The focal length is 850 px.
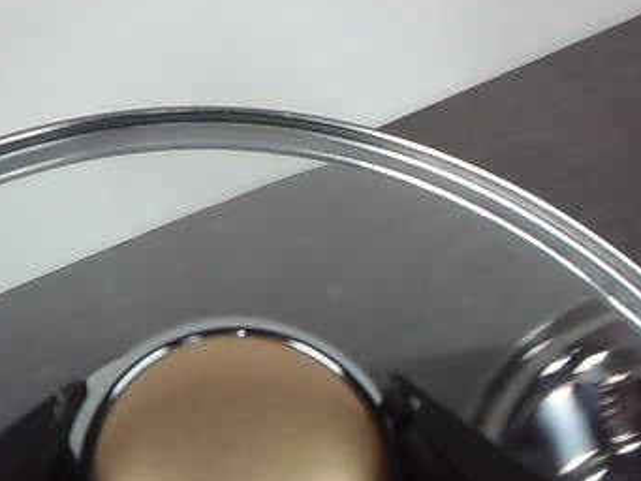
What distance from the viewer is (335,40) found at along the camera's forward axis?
77.3 cm

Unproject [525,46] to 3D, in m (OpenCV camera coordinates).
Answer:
(0.186, -0.179, 0.806)

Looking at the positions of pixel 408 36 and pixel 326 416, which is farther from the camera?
pixel 408 36

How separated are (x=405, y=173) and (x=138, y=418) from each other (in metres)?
0.11

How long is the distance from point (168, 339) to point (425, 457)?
0.04 meters

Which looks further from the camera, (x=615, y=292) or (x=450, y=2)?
(x=450, y=2)

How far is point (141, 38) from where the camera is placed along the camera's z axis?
2.403 ft

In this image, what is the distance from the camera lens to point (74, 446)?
11.1cm

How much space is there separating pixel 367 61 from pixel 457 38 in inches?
3.34

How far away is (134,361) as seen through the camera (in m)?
0.11

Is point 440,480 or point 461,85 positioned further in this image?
point 461,85

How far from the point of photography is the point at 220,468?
0.10m

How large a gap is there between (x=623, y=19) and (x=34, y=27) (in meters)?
0.53

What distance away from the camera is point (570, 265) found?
7.51 inches

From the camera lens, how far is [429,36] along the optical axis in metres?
0.79

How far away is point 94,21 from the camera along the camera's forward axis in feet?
2.35

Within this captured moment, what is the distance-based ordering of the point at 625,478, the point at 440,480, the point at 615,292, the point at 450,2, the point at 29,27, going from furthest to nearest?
the point at 450,2 > the point at 29,27 > the point at 625,478 > the point at 615,292 > the point at 440,480

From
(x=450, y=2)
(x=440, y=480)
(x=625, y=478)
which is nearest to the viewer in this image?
(x=440, y=480)

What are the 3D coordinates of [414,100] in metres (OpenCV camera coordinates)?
(0.087, -0.130, 0.804)

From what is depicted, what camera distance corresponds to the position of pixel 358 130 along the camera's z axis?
0.653 feet

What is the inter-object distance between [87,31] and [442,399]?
44.0 centimetres

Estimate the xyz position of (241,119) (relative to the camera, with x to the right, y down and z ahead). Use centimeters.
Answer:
(-1.8, -2.8, 19.8)

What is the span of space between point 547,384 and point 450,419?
313 mm
